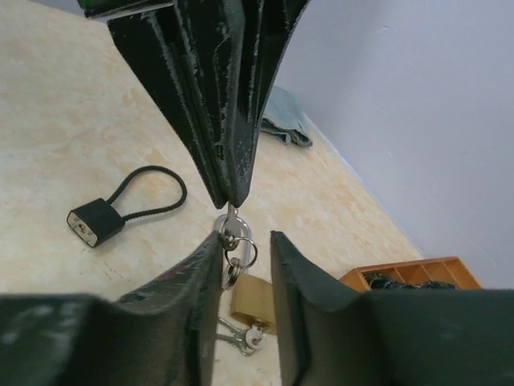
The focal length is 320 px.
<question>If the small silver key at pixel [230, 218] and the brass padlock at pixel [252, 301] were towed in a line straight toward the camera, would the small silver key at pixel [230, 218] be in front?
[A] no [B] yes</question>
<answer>B</answer>
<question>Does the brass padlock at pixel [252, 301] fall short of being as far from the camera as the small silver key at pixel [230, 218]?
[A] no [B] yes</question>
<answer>A</answer>
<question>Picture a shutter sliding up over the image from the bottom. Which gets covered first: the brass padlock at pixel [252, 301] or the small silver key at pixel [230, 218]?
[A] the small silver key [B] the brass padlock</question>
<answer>B</answer>
